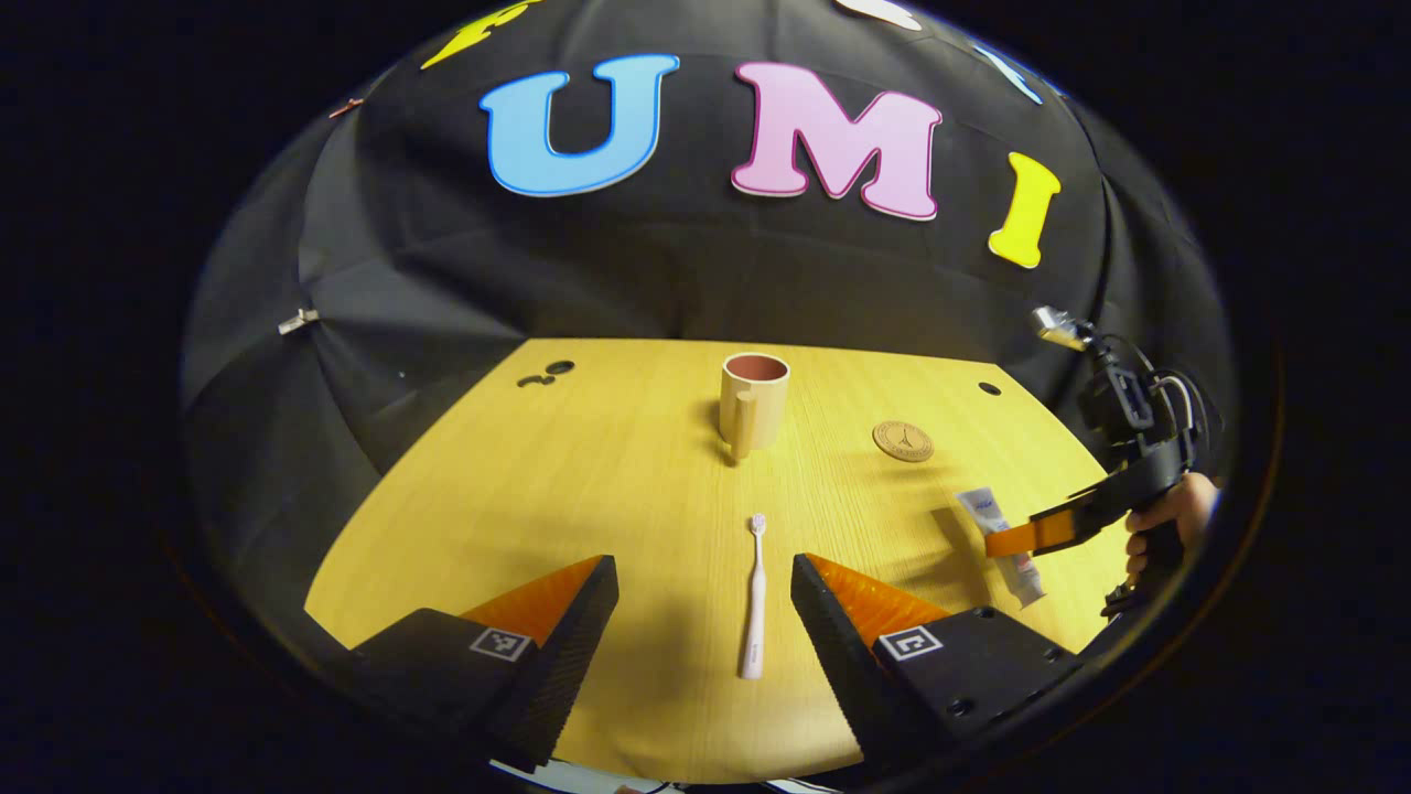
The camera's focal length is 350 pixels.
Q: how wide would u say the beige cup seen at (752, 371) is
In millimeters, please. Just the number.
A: 73
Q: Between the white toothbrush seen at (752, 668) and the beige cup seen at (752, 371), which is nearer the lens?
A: white toothbrush
